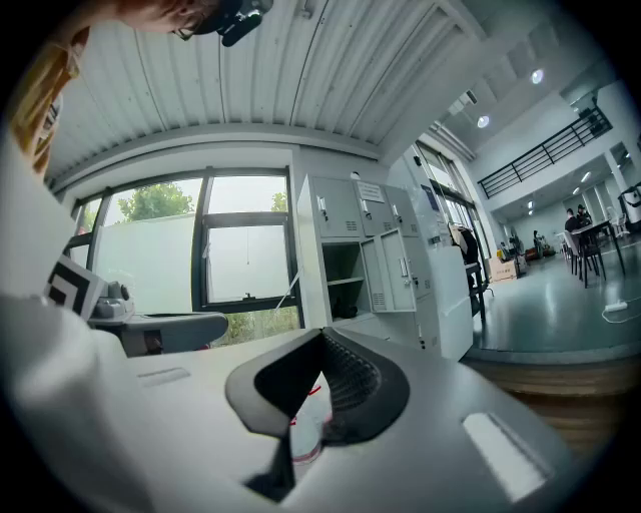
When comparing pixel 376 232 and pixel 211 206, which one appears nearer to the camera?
pixel 376 232

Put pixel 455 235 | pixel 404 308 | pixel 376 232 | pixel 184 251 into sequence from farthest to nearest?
1. pixel 455 235
2. pixel 184 251
3. pixel 376 232
4. pixel 404 308

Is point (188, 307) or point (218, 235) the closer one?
point (188, 307)

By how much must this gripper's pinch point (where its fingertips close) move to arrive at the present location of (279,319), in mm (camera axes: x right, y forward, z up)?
(-375, 1194, -541)

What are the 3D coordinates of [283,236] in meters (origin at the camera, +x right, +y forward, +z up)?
(-0.382, 1.503, 0.179)

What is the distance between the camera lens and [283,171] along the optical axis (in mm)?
1689

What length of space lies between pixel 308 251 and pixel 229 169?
4.964 feet

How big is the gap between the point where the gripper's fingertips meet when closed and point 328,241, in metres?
0.724

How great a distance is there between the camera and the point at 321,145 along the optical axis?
1.538m

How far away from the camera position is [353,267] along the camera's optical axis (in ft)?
3.310

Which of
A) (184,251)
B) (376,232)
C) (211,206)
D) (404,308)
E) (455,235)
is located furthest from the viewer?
(455,235)

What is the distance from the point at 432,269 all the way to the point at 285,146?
1857 millimetres

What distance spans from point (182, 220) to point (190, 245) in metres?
0.309

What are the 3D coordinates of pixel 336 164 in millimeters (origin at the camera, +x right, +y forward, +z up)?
(165, 1574, 1026)

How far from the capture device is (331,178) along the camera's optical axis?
3.049 feet

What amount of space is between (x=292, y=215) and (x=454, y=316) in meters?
1.728

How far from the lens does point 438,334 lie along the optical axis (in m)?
0.927

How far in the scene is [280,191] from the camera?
64.28 inches

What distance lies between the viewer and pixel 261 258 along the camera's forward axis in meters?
1.392

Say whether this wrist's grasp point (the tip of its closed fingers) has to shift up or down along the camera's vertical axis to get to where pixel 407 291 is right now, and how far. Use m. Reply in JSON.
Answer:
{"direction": "down", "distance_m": 0.123}

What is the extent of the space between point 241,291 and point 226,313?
0.241 meters

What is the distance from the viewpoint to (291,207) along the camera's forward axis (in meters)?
1.556

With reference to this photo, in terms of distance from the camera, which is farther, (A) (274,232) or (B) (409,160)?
(B) (409,160)

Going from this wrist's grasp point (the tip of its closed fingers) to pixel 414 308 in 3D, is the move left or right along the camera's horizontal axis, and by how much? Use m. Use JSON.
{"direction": "right", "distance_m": 0.440}

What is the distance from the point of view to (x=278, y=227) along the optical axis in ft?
4.959

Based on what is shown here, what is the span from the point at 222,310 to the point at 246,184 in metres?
1.346

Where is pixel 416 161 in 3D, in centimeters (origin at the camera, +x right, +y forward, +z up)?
(167.3, 217.1, 164.3)
